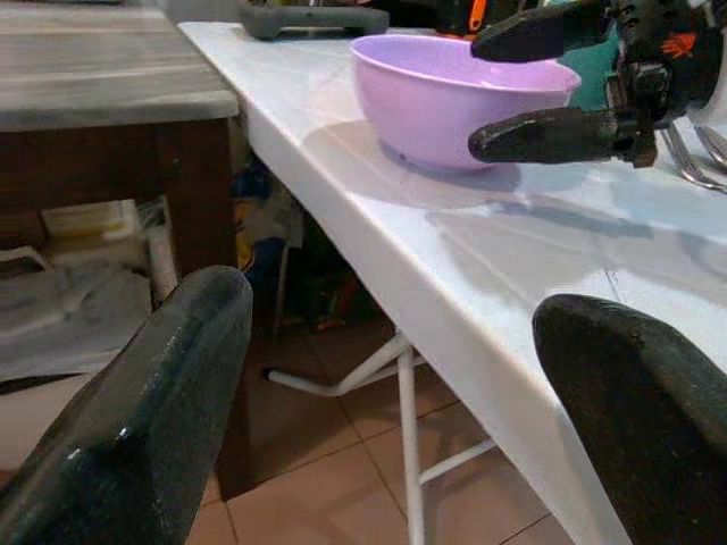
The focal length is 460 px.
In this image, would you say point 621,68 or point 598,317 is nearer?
point 598,317

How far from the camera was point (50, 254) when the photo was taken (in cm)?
86.0

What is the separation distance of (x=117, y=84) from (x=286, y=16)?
28.5cm

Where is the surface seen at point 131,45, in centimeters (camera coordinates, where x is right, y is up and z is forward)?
(-24.8, 23.8, 47.9)

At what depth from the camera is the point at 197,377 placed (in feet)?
0.225

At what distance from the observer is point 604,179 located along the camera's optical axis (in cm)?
31.8

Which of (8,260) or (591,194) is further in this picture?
(8,260)

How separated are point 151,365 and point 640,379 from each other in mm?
71

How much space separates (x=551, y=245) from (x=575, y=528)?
0.429ft

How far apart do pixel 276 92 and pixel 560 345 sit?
38.4 cm

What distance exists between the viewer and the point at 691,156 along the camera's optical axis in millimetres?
351

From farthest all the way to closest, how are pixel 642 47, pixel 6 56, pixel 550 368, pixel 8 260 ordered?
1. pixel 8 260
2. pixel 6 56
3. pixel 642 47
4. pixel 550 368

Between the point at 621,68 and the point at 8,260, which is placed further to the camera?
the point at 8,260

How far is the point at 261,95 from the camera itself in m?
0.398

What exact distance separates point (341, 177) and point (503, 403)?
0.165m

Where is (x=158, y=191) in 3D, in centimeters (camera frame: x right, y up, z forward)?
(-19.6, 7.7, 43.1)

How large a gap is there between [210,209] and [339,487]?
632 mm

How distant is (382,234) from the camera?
24.2 centimetres

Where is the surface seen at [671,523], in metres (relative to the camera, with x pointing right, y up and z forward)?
(0.043, -0.035, 0.064)

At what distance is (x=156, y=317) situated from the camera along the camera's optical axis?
74 mm

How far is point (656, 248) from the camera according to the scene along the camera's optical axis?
247mm

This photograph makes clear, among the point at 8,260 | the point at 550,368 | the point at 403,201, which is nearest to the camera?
the point at 550,368

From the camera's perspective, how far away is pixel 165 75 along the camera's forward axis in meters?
0.406
